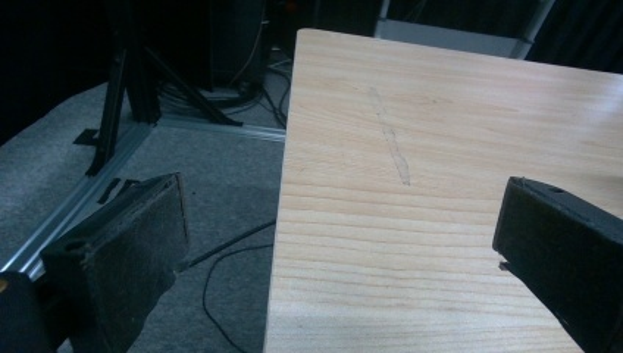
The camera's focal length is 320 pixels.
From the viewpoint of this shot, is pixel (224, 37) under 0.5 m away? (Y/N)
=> N.
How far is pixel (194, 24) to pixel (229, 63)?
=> The distance is about 0.20 m.
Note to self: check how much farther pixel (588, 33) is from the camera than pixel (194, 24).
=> Close to 0.38 m.
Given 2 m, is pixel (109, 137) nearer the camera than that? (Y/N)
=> Y.
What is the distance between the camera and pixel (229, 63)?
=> It's roughly 1.30 m from the lens.
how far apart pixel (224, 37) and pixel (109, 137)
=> Around 0.56 m, point to point.
